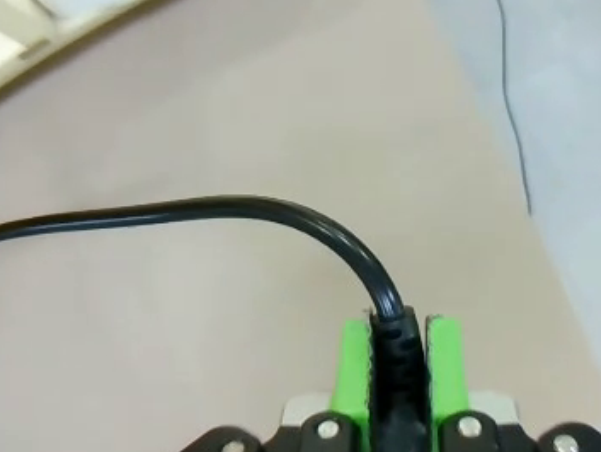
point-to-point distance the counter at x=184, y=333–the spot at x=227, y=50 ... 187 mm
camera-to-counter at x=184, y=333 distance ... 401 mm
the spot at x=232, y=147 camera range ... 396 mm
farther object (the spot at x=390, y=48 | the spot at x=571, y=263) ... The spot at x=571, y=263
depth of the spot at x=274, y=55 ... 394 mm
